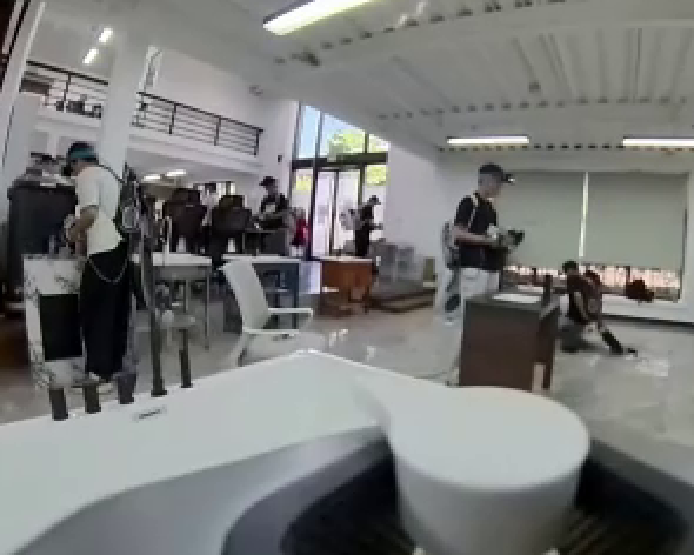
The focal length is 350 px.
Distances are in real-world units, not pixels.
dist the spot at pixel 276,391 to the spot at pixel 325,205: 4.58 m
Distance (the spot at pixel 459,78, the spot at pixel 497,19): 1.26 m
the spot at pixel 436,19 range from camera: 2.32 m
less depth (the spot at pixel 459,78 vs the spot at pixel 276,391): the spot at pixel 276,391
